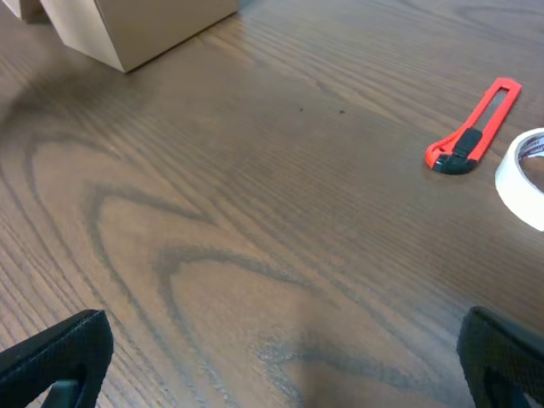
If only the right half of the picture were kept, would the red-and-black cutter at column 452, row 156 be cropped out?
no
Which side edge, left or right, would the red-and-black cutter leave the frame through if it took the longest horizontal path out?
left
